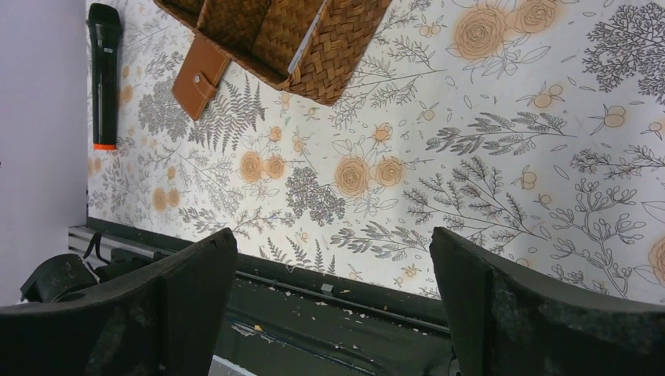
### What's the camera depth reading for point (408, 104)? (in cm) Leave out the unit.
31.6

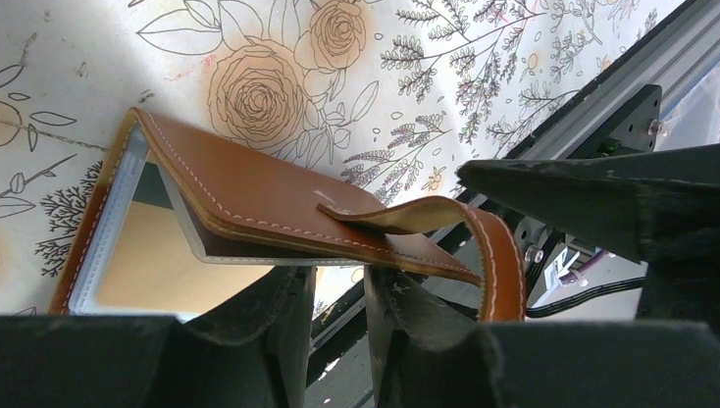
### What's the camera depth reading for point (587, 66)? (in cm) Leave out the unit.
28.7

